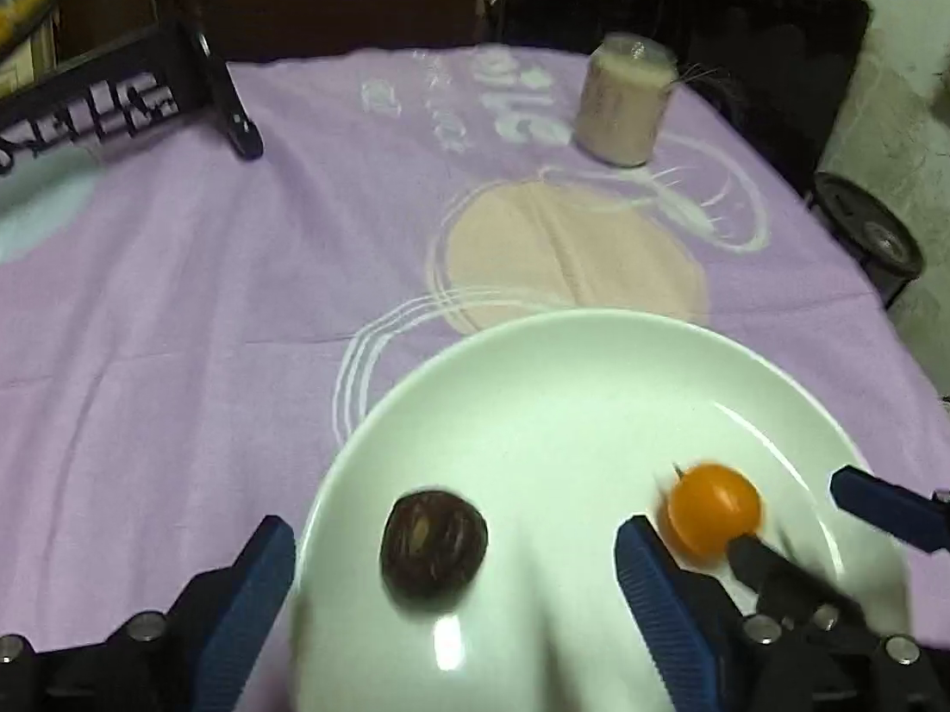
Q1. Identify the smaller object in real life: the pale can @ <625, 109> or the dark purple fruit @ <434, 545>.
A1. dark purple fruit

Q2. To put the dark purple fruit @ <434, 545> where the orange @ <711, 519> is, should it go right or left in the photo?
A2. right

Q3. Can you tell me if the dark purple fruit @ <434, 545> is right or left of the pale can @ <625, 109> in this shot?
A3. left

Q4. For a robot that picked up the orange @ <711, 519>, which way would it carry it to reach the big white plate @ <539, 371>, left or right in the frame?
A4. left

